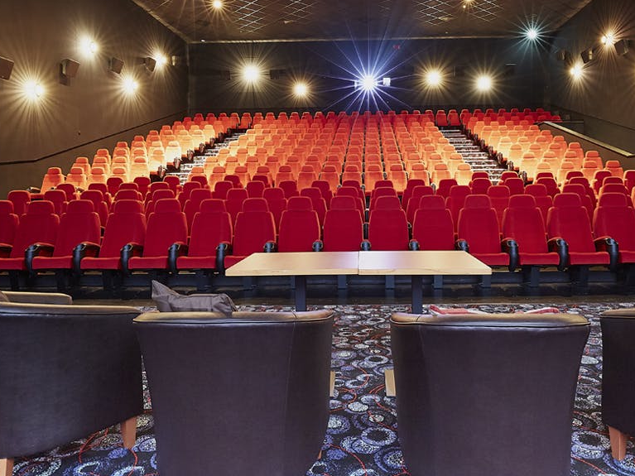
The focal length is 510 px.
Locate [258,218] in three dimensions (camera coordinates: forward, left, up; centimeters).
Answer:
(427, 47, 16)

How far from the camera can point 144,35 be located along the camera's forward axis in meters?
11.5

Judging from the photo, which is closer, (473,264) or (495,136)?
(473,264)

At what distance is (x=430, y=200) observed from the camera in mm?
4263

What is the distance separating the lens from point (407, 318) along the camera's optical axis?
136cm

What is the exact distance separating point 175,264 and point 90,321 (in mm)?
2401

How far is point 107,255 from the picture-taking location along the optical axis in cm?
431

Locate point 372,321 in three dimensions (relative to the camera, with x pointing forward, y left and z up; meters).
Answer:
(3.38, -0.38, -0.54)

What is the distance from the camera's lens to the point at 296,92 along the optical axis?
47.3 ft

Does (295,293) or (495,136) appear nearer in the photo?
(295,293)

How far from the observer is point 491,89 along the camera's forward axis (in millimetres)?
13954

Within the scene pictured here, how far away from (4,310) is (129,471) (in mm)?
695

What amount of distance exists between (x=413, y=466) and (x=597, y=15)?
39.3 feet

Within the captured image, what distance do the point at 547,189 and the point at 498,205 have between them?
3.20ft

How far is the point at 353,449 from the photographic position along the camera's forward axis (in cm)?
192

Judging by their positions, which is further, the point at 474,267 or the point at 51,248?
the point at 51,248

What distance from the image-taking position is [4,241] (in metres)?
4.57

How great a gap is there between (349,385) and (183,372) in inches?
48.8

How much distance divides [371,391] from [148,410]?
97 centimetres

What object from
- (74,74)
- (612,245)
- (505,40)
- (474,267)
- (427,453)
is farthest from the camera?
(505,40)

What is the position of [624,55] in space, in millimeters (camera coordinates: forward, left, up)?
(9372, -6014, 3558)

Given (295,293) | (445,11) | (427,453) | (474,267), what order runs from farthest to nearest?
(445,11) → (295,293) → (474,267) → (427,453)

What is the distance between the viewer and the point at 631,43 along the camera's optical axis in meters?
9.01
